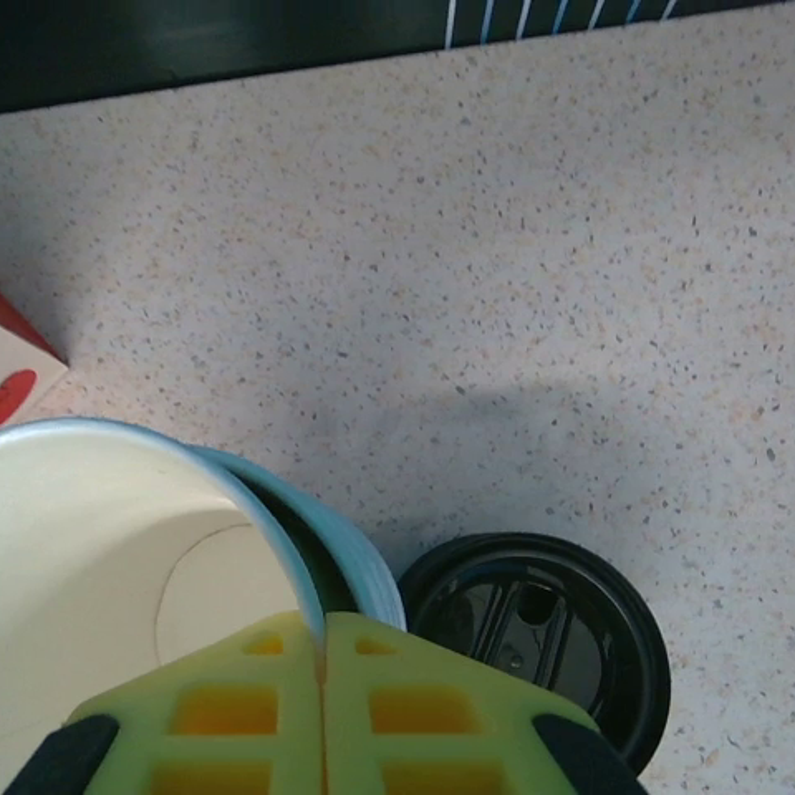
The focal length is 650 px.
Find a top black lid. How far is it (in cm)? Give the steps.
Location: (525, 603)
Edges: (435, 550), (667, 696)
Size in pixels = √((667 − 435)² + (696 − 550)²) = 274 px
True size ≈ 9.1 cm
Depth = focal length × true size ÷ size in pixels = 650 × 9.1 ÷ 274 = 21.6 cm
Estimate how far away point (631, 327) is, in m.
0.300
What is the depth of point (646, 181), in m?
0.313
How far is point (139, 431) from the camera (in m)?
0.094
